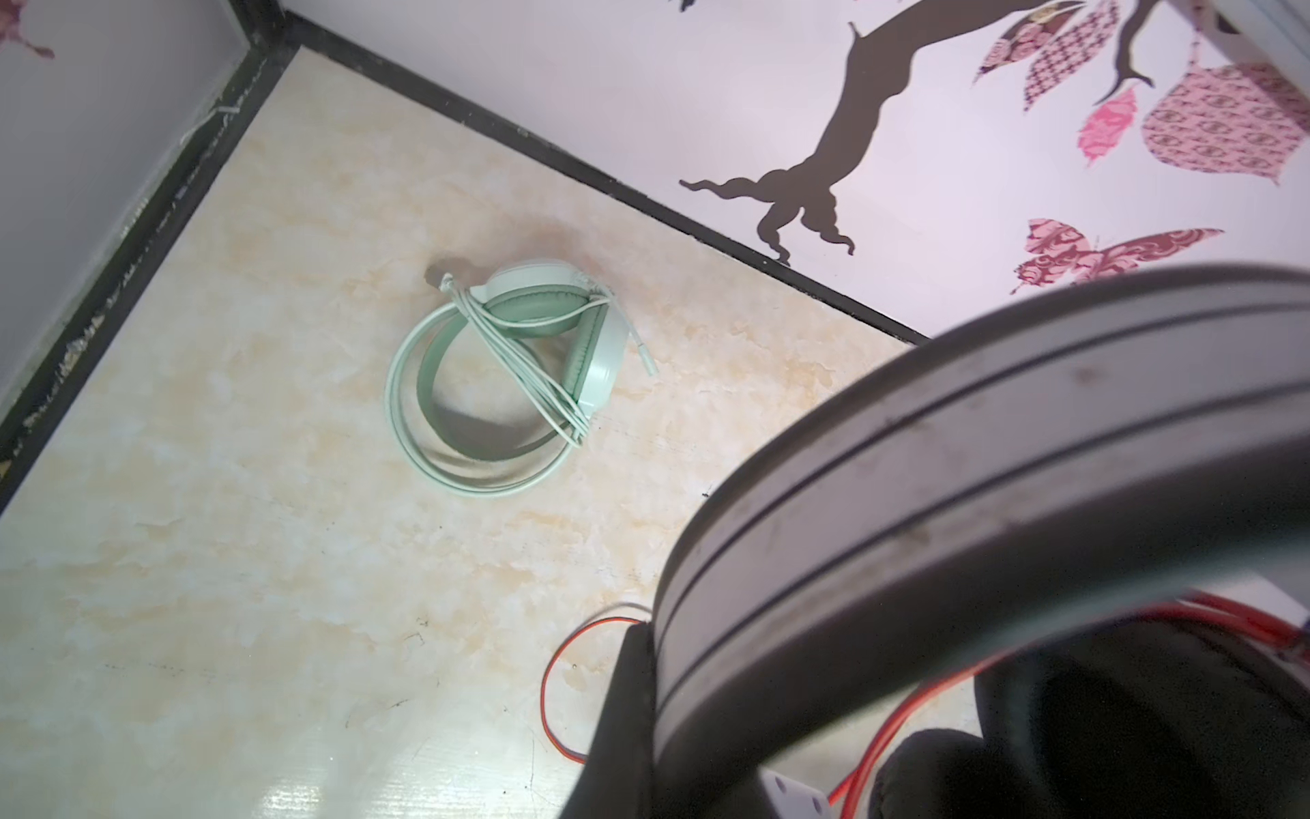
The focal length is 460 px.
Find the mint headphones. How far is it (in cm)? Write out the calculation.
Location: (539, 299)
Opposite edges: (409, 460), (593, 281)
Size in the image = √((593 - 409)² + (460 - 281)²) = 257 px
Actual size ≈ 22.9 cm
Distance from the camera = focal length × actual size / size in the image = 460 × 22.9 / 257 = 41.0 cm
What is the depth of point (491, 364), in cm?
46.5
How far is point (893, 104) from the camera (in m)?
0.441
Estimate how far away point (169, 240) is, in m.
0.393
